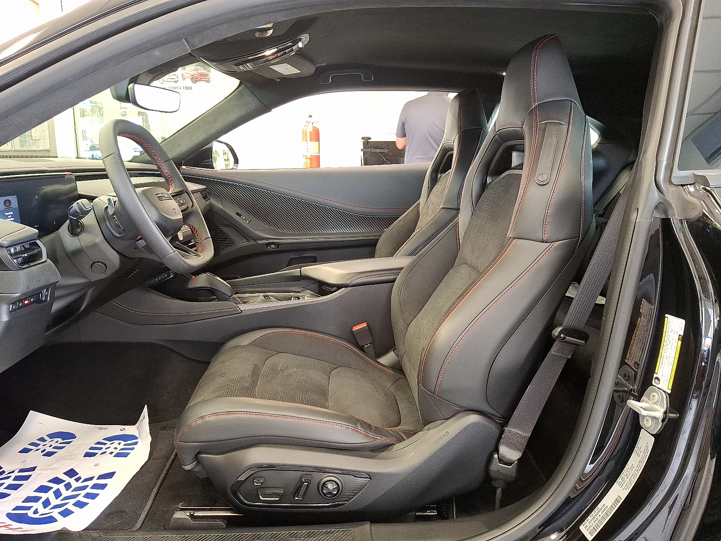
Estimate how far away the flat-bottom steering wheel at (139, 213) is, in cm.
112.7
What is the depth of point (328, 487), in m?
0.95
